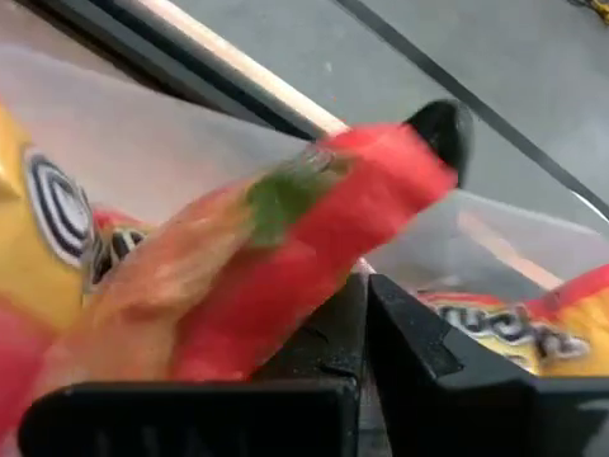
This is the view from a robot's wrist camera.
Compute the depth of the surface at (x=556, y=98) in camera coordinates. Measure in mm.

1624 mm

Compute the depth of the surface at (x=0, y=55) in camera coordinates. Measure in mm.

156 mm

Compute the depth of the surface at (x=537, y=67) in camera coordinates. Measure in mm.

1630 mm

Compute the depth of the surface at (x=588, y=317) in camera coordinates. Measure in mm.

118 mm

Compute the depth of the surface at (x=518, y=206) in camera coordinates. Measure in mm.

1422 mm

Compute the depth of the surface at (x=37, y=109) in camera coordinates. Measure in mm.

155 mm

